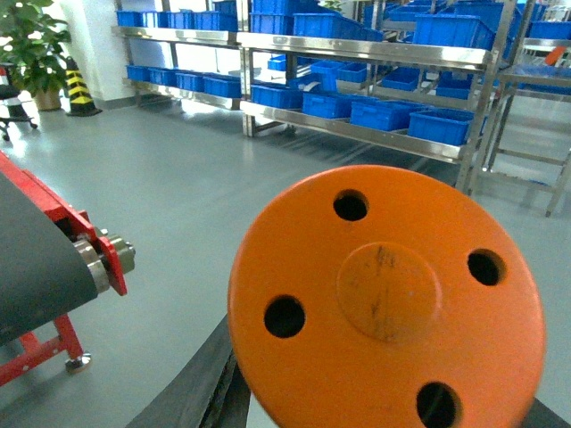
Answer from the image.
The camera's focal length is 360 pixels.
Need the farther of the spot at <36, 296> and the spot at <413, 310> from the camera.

My answer is the spot at <36, 296>.

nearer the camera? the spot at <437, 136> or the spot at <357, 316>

The spot at <357, 316> is closest.

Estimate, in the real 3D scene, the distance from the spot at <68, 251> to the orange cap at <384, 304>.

It's about 21.3 inches.

